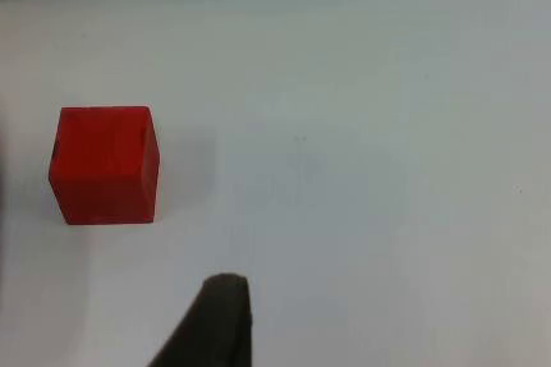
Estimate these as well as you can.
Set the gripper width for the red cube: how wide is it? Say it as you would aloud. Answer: six centimetres
